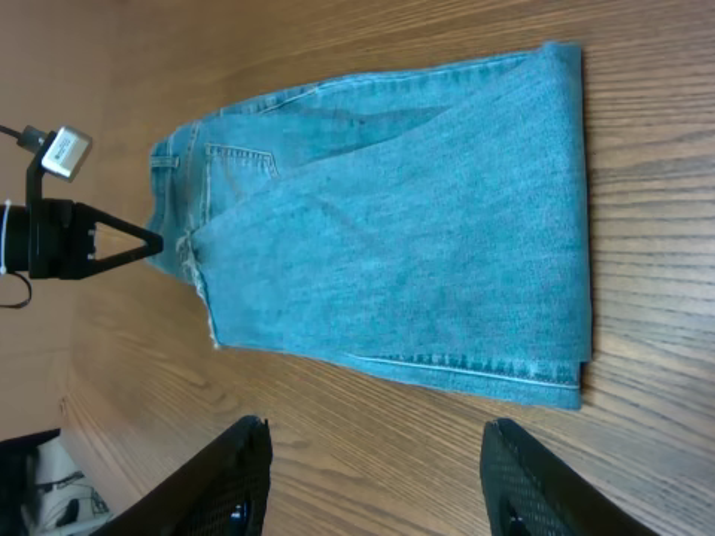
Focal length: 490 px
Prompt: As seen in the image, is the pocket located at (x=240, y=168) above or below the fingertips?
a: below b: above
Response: b

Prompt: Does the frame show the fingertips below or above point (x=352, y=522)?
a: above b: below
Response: a

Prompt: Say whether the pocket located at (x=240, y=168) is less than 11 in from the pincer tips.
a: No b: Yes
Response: a

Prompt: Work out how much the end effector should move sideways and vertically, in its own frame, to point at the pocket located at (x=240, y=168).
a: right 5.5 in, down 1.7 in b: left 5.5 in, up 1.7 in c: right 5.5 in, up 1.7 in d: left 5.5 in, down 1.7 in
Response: d

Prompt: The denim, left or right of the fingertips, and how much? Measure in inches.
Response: left 0.2 in

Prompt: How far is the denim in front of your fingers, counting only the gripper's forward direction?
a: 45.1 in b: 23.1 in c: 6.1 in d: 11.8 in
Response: d

